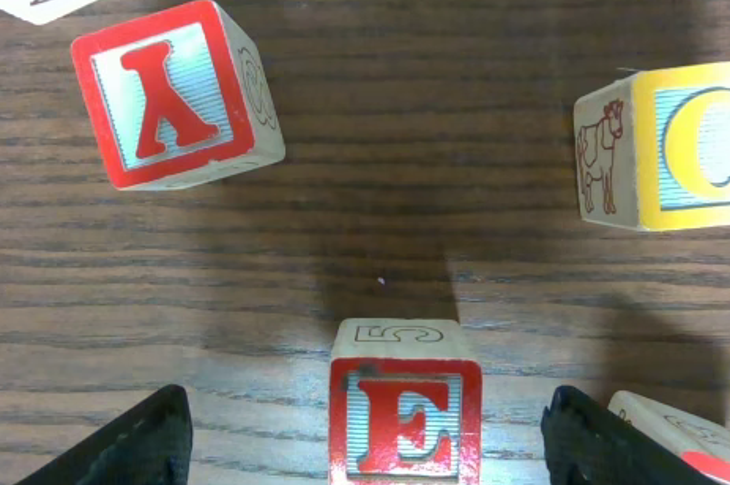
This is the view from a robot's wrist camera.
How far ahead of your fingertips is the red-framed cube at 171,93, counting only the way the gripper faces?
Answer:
2.7cm
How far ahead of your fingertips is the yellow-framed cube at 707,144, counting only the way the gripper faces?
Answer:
2.0cm
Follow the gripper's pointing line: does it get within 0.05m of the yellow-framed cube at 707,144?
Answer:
no
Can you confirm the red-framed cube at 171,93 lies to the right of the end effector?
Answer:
no
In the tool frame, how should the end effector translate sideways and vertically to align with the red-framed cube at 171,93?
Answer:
left by 3.5cm, up by 5.4cm
